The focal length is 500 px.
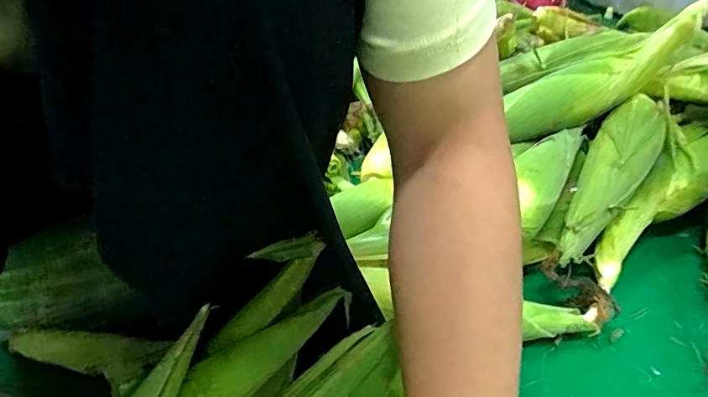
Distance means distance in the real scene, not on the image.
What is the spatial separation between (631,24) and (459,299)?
1281 millimetres

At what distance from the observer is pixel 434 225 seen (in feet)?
0.863

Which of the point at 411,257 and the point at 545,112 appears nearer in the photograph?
the point at 411,257

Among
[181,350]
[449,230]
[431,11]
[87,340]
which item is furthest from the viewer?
[87,340]

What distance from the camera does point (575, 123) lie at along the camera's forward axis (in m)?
0.634

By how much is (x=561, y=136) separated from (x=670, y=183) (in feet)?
0.473

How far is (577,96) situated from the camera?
65.2cm

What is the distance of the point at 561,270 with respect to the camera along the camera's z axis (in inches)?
20.65

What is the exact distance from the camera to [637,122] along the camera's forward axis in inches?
22.83

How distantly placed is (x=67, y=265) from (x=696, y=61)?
828 millimetres

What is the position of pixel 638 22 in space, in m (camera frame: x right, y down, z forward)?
(0.697, -0.432, 1.230)

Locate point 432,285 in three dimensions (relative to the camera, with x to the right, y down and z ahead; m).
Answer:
(0.040, 0.045, 0.258)

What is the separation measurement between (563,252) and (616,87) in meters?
0.245

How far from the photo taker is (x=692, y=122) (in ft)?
2.147

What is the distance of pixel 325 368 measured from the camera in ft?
1.046

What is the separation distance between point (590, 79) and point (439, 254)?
19.71 inches

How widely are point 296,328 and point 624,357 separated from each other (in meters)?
0.351

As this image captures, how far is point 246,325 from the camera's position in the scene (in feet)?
1.165

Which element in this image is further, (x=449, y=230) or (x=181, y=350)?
(x=181, y=350)

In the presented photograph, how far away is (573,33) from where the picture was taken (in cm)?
77.1

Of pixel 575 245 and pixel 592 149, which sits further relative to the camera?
pixel 592 149

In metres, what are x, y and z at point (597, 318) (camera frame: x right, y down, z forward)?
(0.242, 0.120, 0.499)

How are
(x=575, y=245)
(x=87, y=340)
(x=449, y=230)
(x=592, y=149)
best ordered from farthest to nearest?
1. (x=592, y=149)
2. (x=575, y=245)
3. (x=87, y=340)
4. (x=449, y=230)
